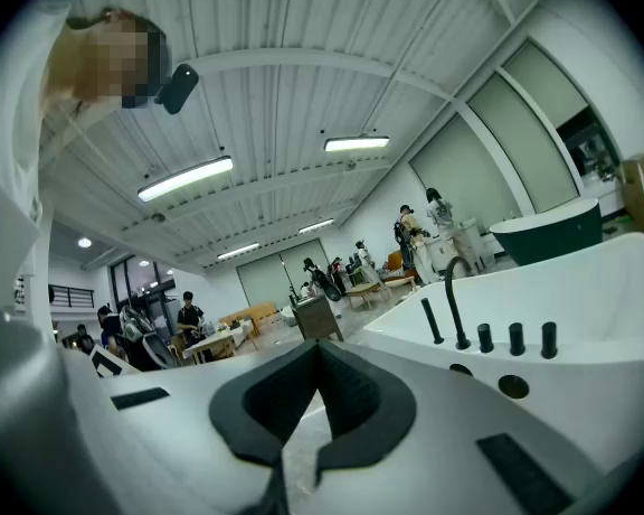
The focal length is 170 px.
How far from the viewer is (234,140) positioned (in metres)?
1.68

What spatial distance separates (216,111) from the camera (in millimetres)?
1222

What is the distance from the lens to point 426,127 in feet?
8.46

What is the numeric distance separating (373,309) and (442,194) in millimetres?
2794

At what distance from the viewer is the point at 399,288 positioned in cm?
386.7

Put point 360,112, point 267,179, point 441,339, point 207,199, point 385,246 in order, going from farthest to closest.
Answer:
point 385,246
point 267,179
point 207,199
point 360,112
point 441,339

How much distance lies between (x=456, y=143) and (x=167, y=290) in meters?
9.01

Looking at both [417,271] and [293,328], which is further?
[293,328]

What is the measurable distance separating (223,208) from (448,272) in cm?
349.1

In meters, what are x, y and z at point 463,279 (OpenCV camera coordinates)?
(0.991, 0.156, 0.988)

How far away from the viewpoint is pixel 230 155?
73.30 inches

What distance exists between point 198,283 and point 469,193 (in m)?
7.72

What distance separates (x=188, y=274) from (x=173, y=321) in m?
1.88

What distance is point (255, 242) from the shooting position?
4.74 metres

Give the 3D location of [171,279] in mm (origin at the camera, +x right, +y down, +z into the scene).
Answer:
(-5374, 806, 4821)

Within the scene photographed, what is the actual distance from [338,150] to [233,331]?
3491 mm

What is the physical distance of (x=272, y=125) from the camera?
171.8cm

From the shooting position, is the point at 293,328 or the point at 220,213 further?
the point at 293,328

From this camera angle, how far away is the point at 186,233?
9.740 ft

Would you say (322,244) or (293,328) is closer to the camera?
(293,328)

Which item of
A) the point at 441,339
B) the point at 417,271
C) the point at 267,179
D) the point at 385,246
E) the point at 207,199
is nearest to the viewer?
the point at 441,339

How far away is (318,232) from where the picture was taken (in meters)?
5.75

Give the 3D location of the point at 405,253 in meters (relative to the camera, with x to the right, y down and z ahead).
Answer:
(1.655, -0.074, 3.176)
